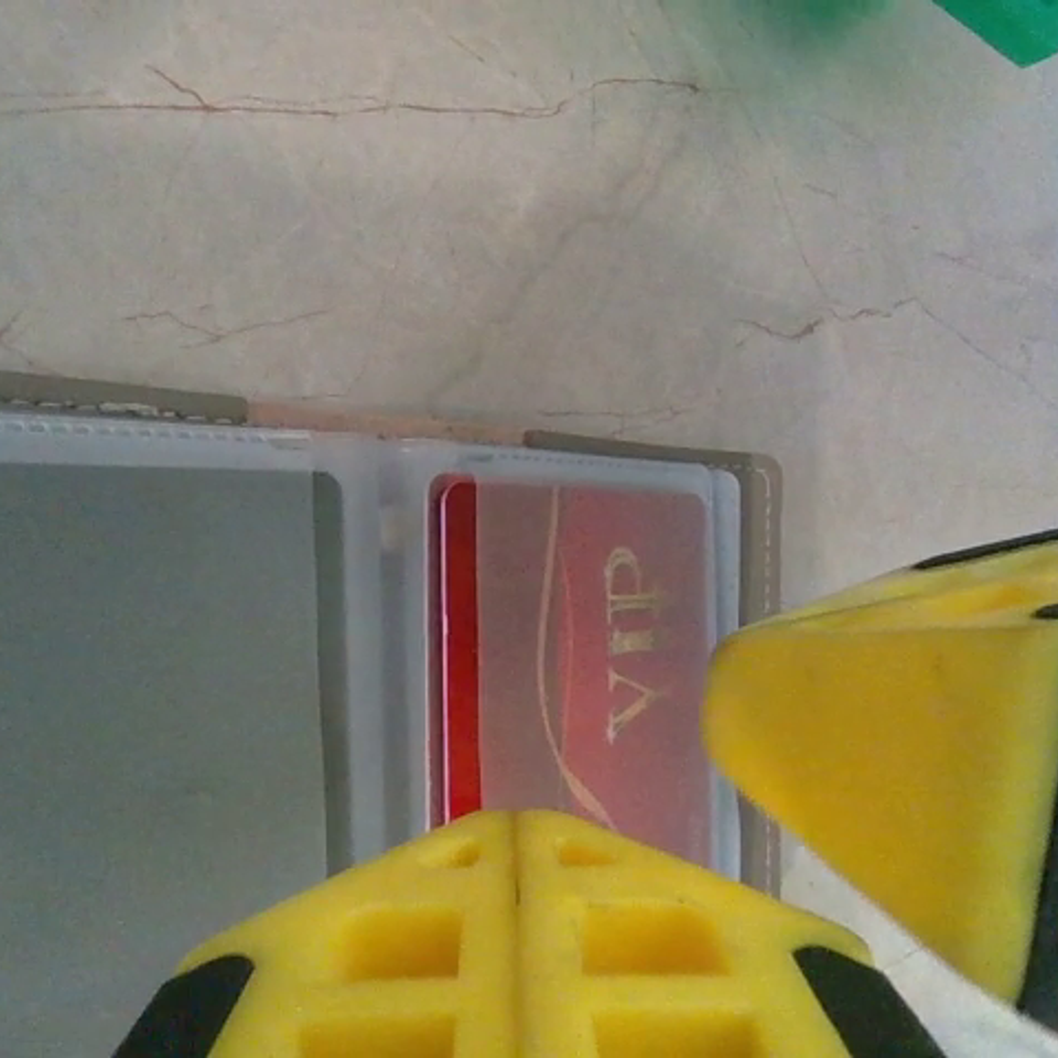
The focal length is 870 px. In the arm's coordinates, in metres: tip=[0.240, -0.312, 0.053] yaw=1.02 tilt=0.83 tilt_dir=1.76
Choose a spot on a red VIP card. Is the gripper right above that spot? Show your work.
Red VIP card: pixel (574, 611)
Where the gripper would land: (395, 814)
Error right in the picture ≈ 0.029 m
Error up in the picture ≈ 0.025 m
Picture right, in the arm's axes = (cos(yaw), sin(yaw)) = (cos(1.02), sin(1.02)) = (0.523, 0.852)
Picture up, in the arm's axes = (-sin(yaw), cos(yaw)) = (-0.852, 0.523)
Move = error right × picture right + error up × picture up = 0.029 × (0.523, 0.852) + 0.025 × (-0.852, 0.523) = (-0.006, 0.038) m
New position = tip + move = (0.240, -0.312) + (-0.006, 0.038) = (0.234, -0.274) m
Length of the move = √((-0.006)² + 0.038²) = 0.038 m
Lined up (within 0.02 m)? 0.038 ≥ 0.02, so no
